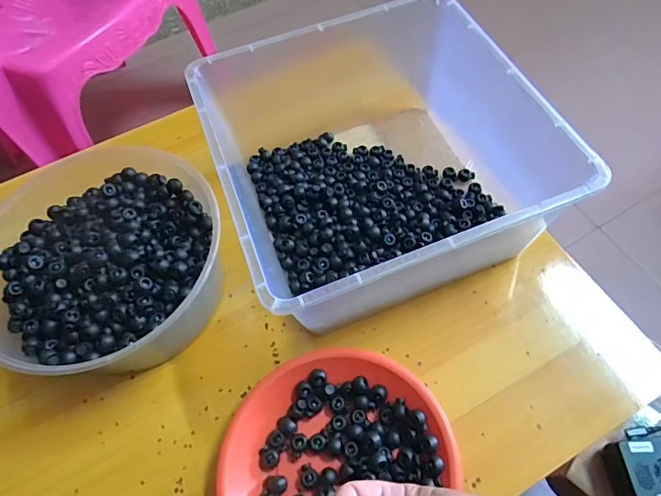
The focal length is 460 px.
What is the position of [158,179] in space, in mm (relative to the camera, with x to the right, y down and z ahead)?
(-178, -72, 482)

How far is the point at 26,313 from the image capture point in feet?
1.387

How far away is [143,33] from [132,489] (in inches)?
33.81

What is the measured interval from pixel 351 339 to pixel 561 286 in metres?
0.226

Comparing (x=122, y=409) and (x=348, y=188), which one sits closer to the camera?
(x=122, y=409)

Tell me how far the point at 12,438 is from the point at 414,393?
377mm

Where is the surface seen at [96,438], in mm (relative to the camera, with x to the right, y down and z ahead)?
(-217, 177, 437)

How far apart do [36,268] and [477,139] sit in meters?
0.472

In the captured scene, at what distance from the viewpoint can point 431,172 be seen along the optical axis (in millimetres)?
534

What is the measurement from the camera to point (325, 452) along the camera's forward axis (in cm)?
40.8

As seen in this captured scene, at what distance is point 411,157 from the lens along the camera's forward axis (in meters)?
0.555

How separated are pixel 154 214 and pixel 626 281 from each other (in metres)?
0.967

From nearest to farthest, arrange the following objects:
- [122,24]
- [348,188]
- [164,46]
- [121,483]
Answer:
[121,483] < [348,188] < [122,24] < [164,46]

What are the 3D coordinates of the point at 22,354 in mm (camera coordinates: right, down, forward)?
(-265, 91, 407)

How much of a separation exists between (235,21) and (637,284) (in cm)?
128.3

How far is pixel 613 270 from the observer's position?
98.4 cm

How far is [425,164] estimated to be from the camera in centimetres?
54.8

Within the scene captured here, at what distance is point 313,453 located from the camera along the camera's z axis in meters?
0.409

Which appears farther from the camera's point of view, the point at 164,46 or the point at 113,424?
the point at 164,46

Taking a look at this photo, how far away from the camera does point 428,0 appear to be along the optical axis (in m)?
0.497

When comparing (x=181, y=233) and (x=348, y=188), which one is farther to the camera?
(x=348, y=188)

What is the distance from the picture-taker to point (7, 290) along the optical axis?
0.432m

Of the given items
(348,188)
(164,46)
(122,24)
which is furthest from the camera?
(164,46)
